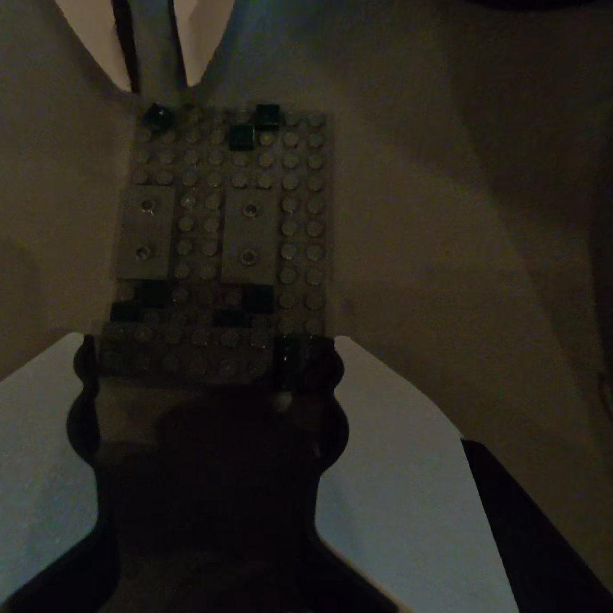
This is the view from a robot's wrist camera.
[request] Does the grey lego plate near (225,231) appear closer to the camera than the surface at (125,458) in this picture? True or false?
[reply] false
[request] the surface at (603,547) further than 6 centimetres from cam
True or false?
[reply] true
